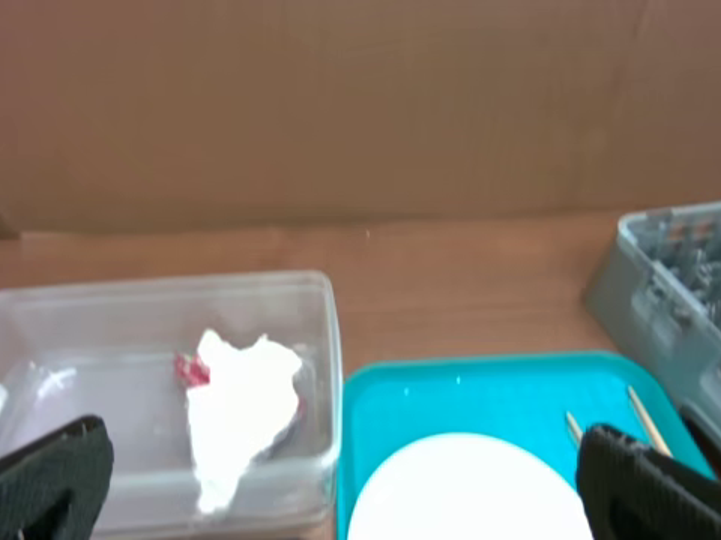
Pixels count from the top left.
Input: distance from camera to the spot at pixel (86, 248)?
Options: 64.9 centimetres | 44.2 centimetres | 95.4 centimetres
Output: 64.9 centimetres
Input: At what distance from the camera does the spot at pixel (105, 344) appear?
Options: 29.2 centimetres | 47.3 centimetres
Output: 47.3 centimetres
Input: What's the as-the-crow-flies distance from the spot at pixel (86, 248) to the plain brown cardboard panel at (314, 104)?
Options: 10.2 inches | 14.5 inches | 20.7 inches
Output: 14.5 inches
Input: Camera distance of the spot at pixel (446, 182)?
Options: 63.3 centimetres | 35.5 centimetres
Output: 63.3 centimetres
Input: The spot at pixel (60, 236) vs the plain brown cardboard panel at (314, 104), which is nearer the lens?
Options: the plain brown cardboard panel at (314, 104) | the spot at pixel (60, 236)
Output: the plain brown cardboard panel at (314, 104)
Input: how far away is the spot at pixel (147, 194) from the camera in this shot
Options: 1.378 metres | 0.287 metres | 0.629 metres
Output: 0.629 metres
